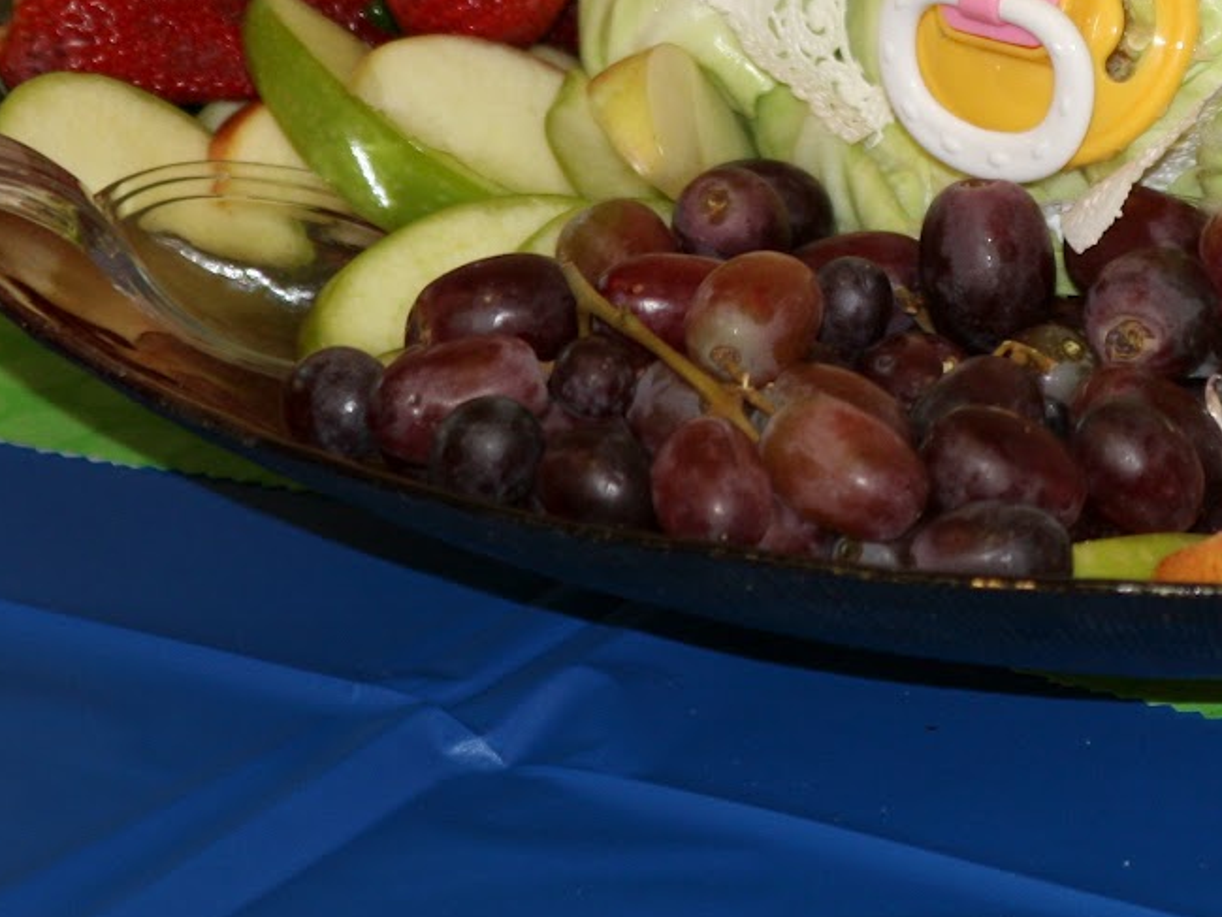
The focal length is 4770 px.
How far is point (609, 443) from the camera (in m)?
0.610
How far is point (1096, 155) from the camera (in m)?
0.653
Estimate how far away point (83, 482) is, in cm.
69.5
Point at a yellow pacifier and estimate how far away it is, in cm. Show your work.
Position in the image: (1034, 40)
Opposite edges: (880, 76), (1200, 2)
Size in pixels = √((1200 - 880)² + (76 - 2)²) = 328 px
Physical size ≈ 4.5 cm
Depth = focal length · physical size / size in pixels = 4770 · 4.5 / 328 = 65.4 cm
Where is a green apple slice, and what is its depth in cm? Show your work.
Position in the image: (420, 266)
Opposite edges: (300, 337), (573, 196)
Size in pixels = √((573 - 300)² + (337 - 196)²) = 307 px
Physical size ≈ 4.3 cm
Depth = focal length · physical size / size in pixels = 4770 · 4.3 / 307 = 66.8 cm
